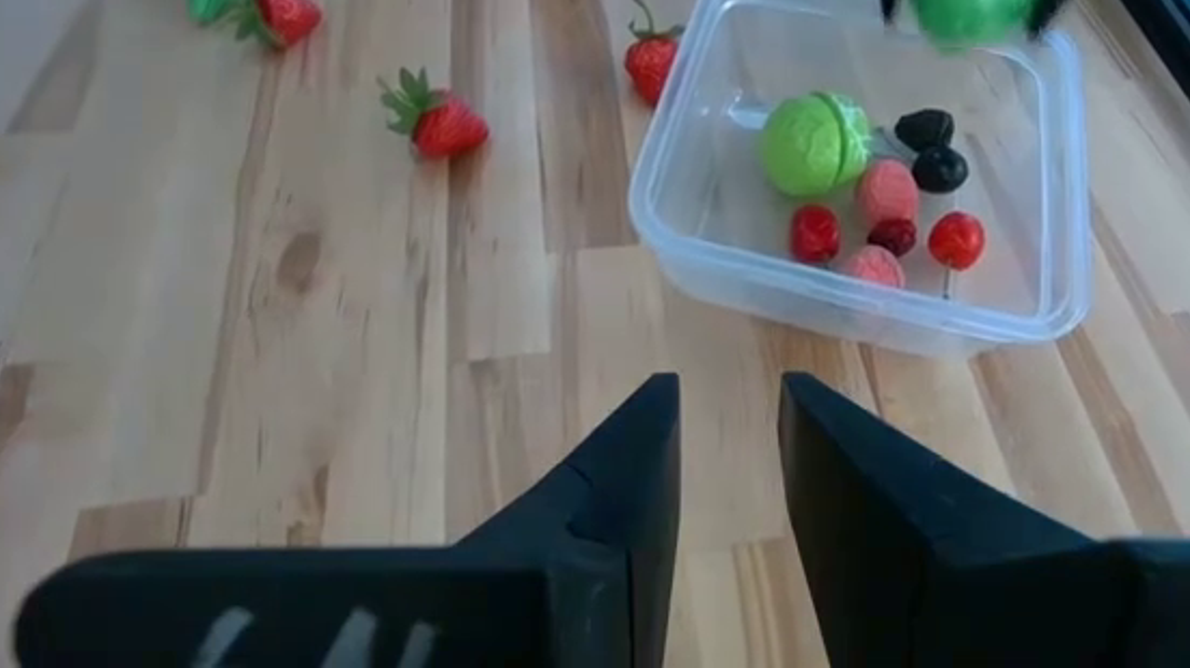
1. Width of the small red round berry seen at (958,233) please.
Approximately 23 mm.
2. If you stretched a string from the small red round berry seen at (958,233) straight to the tupperware seen at (785,35), how long would it be?
Approximately 131 mm.
